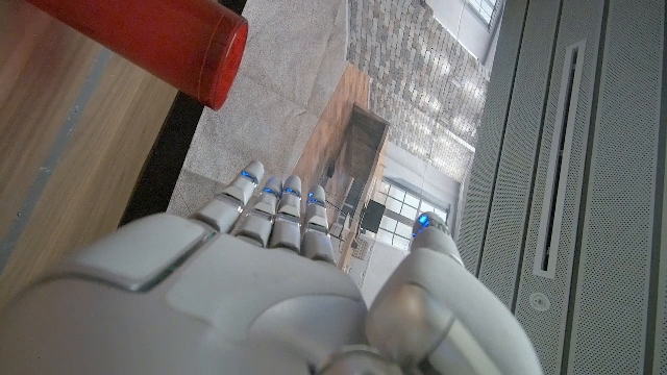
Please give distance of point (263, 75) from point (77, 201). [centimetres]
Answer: Just about 38.4 centimetres.
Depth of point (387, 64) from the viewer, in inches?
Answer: 26.1 inches.
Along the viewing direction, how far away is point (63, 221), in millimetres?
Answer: I'd estimate 290 millimetres.
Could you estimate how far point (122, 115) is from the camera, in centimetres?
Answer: Looks like 32.8 centimetres.
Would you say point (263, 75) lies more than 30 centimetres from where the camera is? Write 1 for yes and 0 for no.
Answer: 1
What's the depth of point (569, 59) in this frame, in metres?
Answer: Looks like 1.343 metres.
